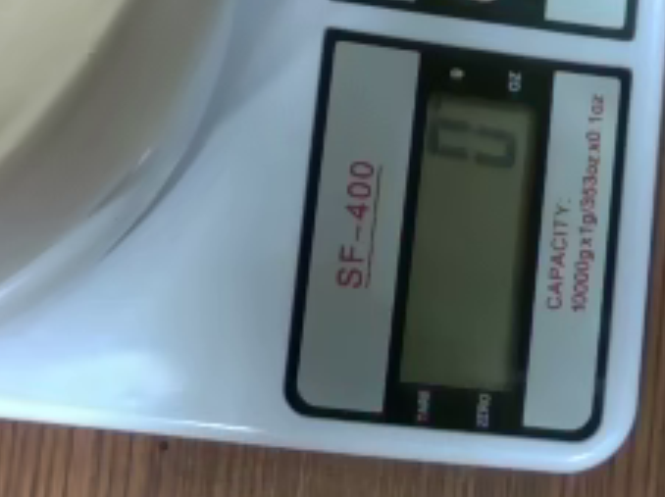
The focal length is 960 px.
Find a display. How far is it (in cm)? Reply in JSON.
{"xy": [475, 245], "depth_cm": 16.7}
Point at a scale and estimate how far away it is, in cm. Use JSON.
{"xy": [369, 289], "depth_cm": 16.5}
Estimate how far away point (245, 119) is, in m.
0.164
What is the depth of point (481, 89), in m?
0.169
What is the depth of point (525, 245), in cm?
16.8
